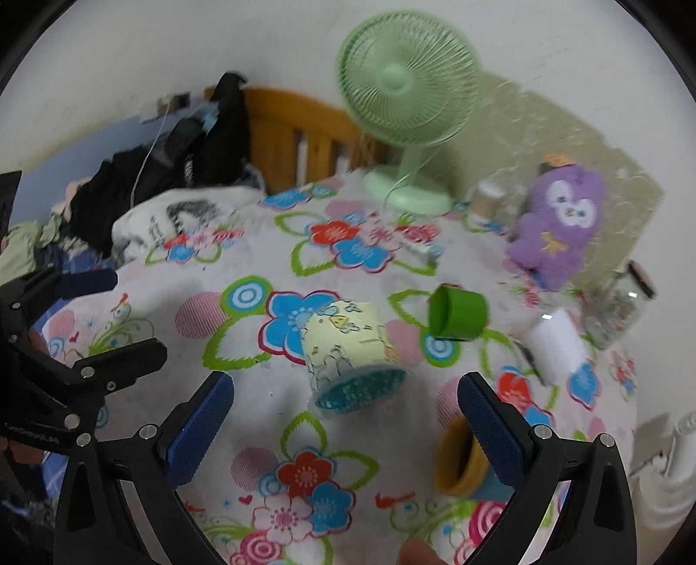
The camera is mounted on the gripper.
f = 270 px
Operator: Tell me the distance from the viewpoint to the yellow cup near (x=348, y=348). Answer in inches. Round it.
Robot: Maybe 6 inches.
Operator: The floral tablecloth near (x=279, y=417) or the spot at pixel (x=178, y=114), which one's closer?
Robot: The floral tablecloth near (x=279, y=417), I think.
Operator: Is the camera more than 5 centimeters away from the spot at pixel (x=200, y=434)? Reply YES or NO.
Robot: YES.
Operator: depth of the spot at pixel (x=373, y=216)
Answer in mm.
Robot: Close to 393 millimeters.
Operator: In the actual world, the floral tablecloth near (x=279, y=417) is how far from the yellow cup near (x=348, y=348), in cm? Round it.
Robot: Roughly 9 centimeters.
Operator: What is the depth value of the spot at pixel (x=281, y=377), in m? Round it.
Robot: Roughly 0.21 meters.
